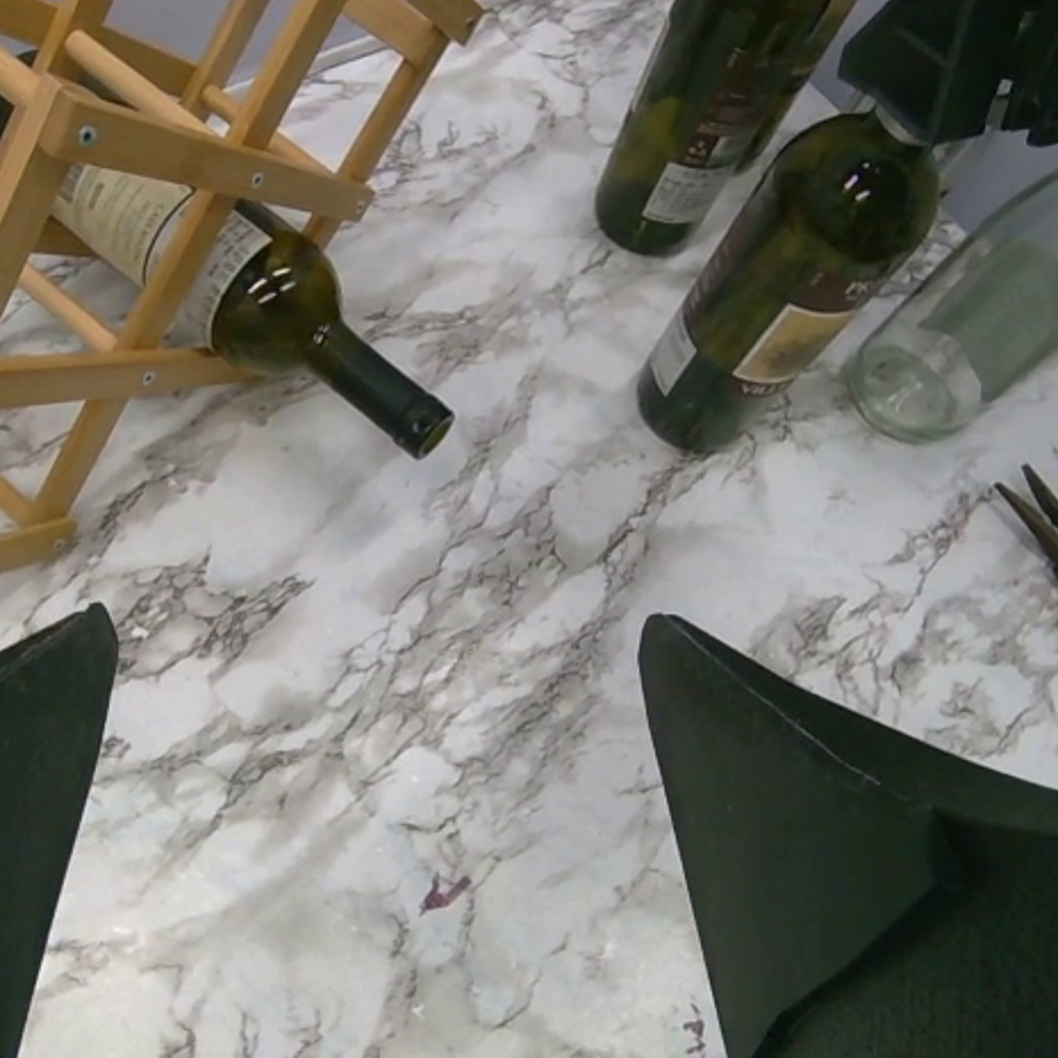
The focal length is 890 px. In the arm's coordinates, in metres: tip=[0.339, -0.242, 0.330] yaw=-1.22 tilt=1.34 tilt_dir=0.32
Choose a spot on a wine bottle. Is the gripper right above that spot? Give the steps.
Wine bottle: at (260, 306)
Spot straight below the gripper: (319, 851)
Error right in the picture ≈ -0.043 m
Error up in the picture ≈ 0.232 m
Picture right, in the arm's axes = (cos(yaw), sin(yaw)) = (cos(-1.22), sin(-1.22)) = (0.344, -0.939)
Picture up, in the arm's axes = (-sin(yaw), cos(yaw)) = (0.939, 0.344)
Move = error right × picture right + error up × picture up = -0.043 × (0.344, -0.939) + 0.232 × (0.939, 0.344) = (0.203, 0.120) m
Goal = tip + move = (0.339, -0.242) + (0.203, 0.120) = (0.542, -0.122) m
Length of the move = √(0.203² + 0.120²) = 0.236 m
Lined up (within 0.02 m)? 0.236 ≥ 0.02, so no
